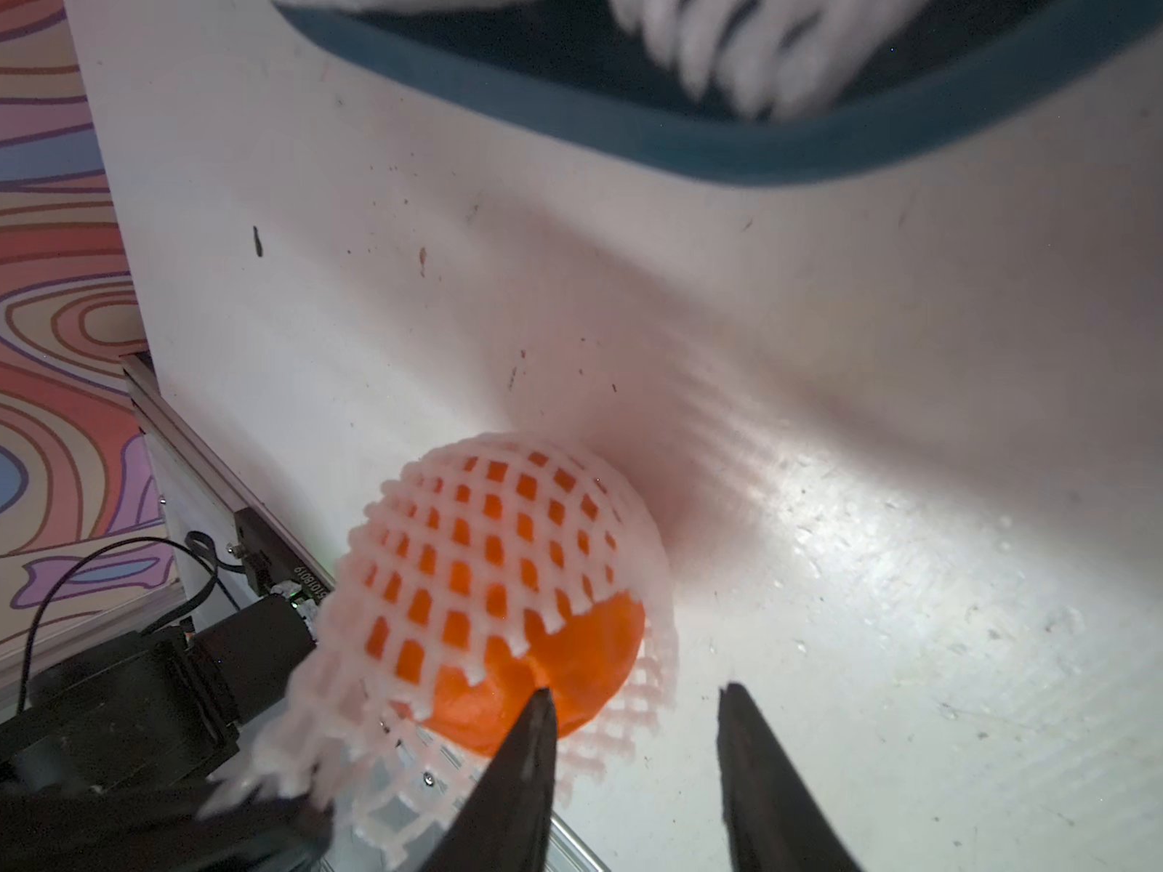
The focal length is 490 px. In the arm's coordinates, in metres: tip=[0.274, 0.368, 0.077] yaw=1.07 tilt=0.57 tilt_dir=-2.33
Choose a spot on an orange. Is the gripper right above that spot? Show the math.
Orange: at (573, 663)
Spot straight below the gripper: (760, 553)
Gap right in the image ≈ -0.028 m
Gap up in the image ≈ -0.010 m
Image right, in the arm's axes = (cos(yaw), sin(yaw)) = (cos(1.07), sin(1.07)) = (0.480, 0.877)
Image up, in the arm's axes = (-sin(yaw), cos(yaw)) = (-0.877, 0.480)
Move = gap right × image right + gap up × image up = -0.028 × (0.480, 0.877) + (-0.010) × (-0.877, 0.480) = (-0.005, -0.029) m
Target = tip + move = (0.274, 0.368) + (-0.005, -0.029) = (0.269, 0.339) m
Length of the move = √((-0.005)² + (-0.029)²) = 0.029 m
Lined up (within 0.02 m)? 0.029 ≥ 0.02, so no
